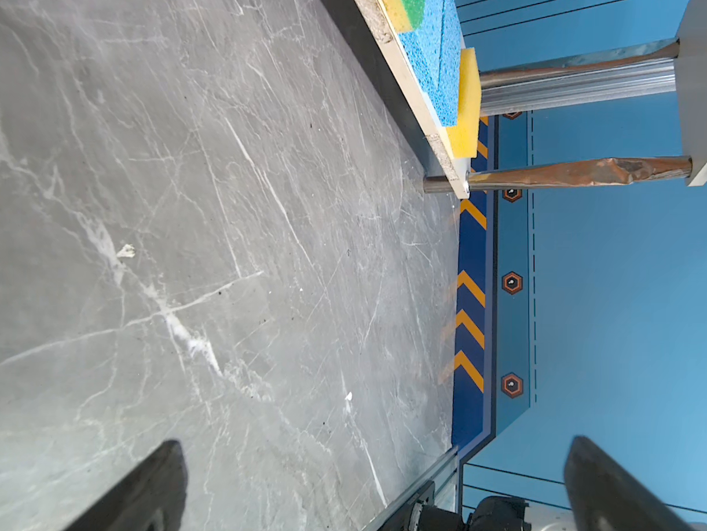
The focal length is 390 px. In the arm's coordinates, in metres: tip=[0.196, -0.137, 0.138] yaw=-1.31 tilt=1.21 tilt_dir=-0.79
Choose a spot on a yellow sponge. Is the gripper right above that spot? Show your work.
Yellow sponge: at (462, 135)
Spot straight below the gripper: (47, 390)
Error right in the image ≈ 0.362 m
Error up in the image ≈ 0.169 m
Image right, in the arm's axes = (cos(yaw), sin(yaw)) = (cos(-1.31), sin(-1.31)) = (0.258, -0.966)
Image up, in the arm's axes = (-sin(yaw), cos(yaw)) = (0.966, 0.258)
Move = error right × image right + error up × image up = 0.362 × (0.258, -0.966) + 0.169 × (0.966, 0.258) = (0.257, -0.306) m
New position = tip + move = (0.196, -0.137) + (0.257, -0.306) = (0.453, -0.443) m
Distance to move = √(0.257² + (-0.306)²) = 0.400 m
Lined up (within 0.02 m)? 0.400 ≥ 0.02, so no
